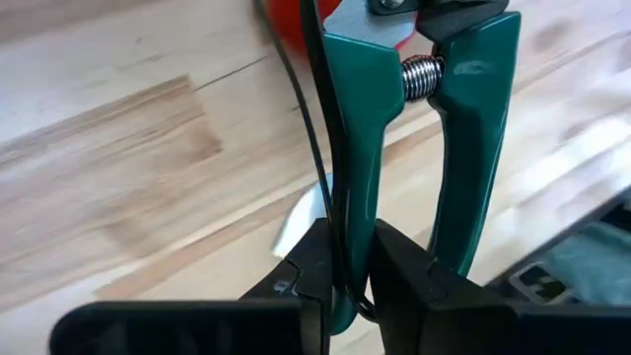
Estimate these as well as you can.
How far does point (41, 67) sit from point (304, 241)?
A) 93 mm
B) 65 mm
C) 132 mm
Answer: C)
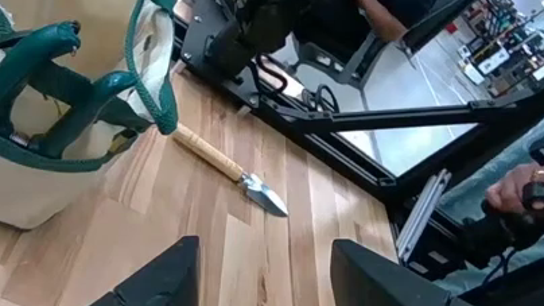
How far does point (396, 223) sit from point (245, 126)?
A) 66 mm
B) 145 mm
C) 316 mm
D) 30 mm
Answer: C)
